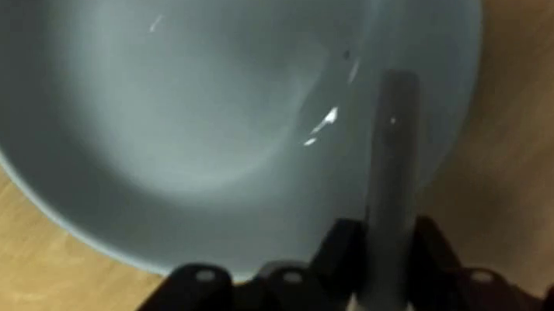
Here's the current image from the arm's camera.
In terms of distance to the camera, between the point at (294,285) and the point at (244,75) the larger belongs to the point at (244,75).
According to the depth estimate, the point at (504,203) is 0.307 m from the camera.
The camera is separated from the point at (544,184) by 0.305 m.
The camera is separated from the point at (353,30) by 0.247 m.
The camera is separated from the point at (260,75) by 0.255 m.
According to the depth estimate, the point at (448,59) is 0.212 m from the camera.
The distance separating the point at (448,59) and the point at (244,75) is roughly 0.088 m.
